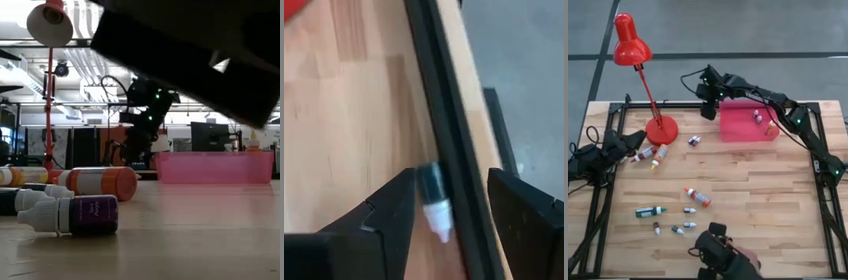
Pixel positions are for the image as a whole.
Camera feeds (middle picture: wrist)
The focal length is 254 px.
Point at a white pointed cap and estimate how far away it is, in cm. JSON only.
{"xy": [436, 207], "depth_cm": 15.0}
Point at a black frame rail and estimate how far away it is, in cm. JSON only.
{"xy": [446, 140], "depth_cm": 16.2}
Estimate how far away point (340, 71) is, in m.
0.17
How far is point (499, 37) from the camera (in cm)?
123.0
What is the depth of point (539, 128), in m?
1.17
